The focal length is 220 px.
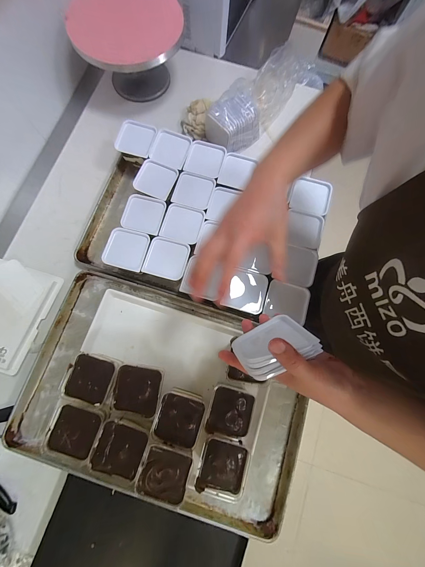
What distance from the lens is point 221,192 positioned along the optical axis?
56.4 centimetres

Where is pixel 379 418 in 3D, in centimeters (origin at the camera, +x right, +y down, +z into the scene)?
(18.6, 15.0, 24.7)

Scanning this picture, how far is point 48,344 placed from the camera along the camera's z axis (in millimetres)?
502

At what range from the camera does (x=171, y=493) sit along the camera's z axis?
398 millimetres

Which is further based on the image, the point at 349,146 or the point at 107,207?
the point at 107,207

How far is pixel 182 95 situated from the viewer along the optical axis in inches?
29.36

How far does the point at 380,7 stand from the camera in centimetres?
133.0

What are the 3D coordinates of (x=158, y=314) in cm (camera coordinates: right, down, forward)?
(-13.1, 7.6, 53.7)

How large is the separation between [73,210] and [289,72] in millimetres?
773

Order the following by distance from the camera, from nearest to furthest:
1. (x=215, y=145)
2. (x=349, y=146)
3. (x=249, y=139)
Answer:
(x=349, y=146) < (x=215, y=145) < (x=249, y=139)

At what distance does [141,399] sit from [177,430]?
9.1 cm

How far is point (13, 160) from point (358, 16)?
207.5 cm

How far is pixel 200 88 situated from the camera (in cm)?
76.1

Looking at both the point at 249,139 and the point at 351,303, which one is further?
the point at 249,139

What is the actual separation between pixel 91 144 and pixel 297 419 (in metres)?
0.891

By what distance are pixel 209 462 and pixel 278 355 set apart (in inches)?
12.61

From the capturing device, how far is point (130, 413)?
0.427 meters

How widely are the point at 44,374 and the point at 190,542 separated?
1.612ft

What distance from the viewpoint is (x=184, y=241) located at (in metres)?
0.530

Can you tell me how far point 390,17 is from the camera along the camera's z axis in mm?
1372

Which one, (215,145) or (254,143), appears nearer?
(215,145)

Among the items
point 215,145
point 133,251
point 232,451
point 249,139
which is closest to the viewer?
point 232,451

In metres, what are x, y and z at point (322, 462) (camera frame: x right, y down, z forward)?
(0.644, 1.051, 1.300)
